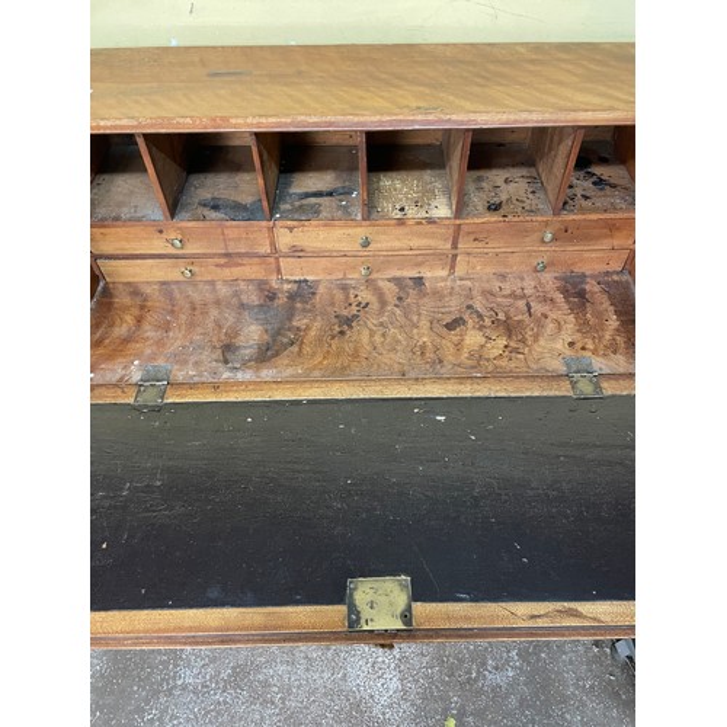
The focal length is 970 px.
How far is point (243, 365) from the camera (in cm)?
144.3
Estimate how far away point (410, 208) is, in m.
1.465
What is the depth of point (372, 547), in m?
1.252
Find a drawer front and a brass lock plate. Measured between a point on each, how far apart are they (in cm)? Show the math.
Drawer front: at (181, 239), depth ≈ 148.0 cm
Brass lock plate: at (380, 604), depth ≈ 120.9 cm
Gap across the image ≈ 57.3 cm
Depth gap = 148.0 − 120.9 = 27.1 cm
Straight-line distance = √(gap across the image² + depth gap²) = √(57.3² + 27.1²) = 63.4 cm
